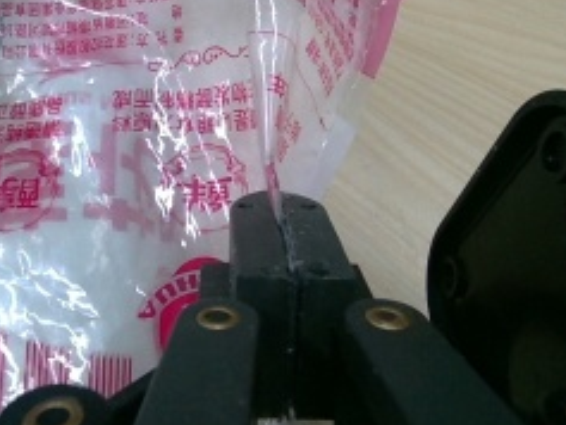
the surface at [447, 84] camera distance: 29.9 centimeters.
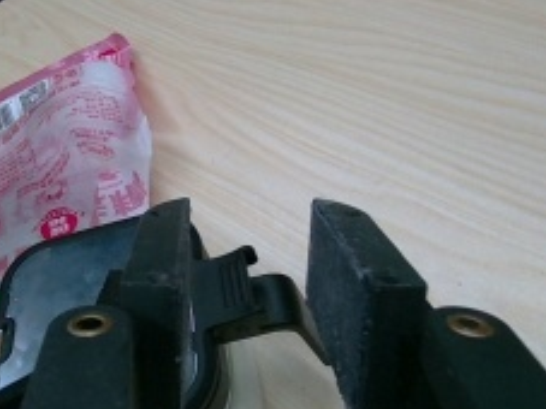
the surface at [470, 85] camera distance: 30.7 centimeters.
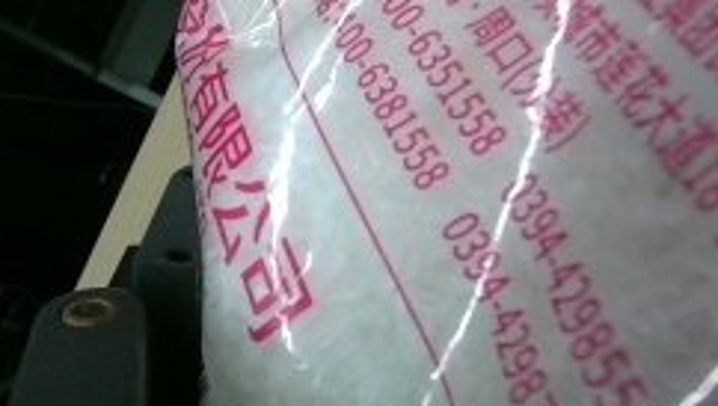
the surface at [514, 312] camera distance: 6.9 centimeters.
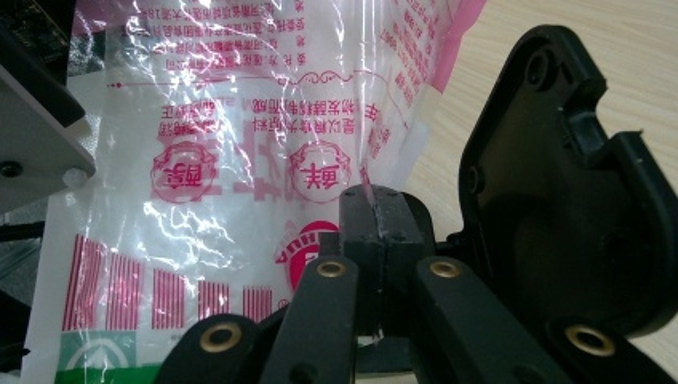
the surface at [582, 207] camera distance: 7.3 centimeters.
